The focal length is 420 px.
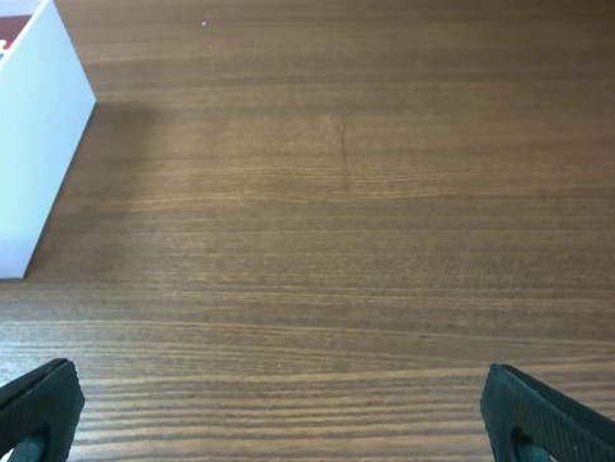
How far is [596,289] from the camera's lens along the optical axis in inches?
9.87

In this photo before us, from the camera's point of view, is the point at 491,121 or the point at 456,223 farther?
the point at 491,121

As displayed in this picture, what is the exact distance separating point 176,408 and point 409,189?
0.672 ft

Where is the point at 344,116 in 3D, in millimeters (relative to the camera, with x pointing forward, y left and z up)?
(353, -30, 97)

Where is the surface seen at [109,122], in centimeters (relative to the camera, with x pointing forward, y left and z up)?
(34.6, 17.1, 9.3)

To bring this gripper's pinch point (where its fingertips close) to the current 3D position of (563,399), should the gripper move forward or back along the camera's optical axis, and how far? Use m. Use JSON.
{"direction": "back", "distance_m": 0.018}

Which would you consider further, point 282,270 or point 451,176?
point 451,176

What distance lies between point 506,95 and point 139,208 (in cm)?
32.2

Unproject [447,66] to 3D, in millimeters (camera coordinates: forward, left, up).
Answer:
(403, -133, 157)

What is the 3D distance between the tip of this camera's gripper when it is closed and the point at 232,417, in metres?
0.12

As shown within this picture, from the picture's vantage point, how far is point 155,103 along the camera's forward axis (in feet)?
1.19

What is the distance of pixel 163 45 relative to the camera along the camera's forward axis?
16.90 inches

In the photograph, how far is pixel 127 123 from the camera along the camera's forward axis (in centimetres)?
34.5

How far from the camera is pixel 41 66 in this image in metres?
0.27

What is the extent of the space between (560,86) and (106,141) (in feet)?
1.30

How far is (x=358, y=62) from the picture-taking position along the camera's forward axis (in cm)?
40.7

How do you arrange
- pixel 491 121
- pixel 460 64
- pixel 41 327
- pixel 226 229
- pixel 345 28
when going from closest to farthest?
pixel 41 327 → pixel 226 229 → pixel 491 121 → pixel 460 64 → pixel 345 28

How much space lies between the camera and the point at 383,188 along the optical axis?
300mm

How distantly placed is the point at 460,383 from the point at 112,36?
0.47 meters

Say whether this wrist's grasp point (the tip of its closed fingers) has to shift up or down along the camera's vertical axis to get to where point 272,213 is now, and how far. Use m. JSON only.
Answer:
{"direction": "up", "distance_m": 0.046}

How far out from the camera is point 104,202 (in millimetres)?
288

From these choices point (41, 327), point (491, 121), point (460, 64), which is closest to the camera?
point (41, 327)

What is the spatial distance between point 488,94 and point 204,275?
293mm

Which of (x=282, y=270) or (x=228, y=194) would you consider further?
(x=228, y=194)

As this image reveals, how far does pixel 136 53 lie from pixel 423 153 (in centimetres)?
30.8

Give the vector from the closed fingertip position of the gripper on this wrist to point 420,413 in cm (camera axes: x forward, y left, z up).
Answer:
(11.0, -6.1, -5.4)

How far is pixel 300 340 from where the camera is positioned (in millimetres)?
227
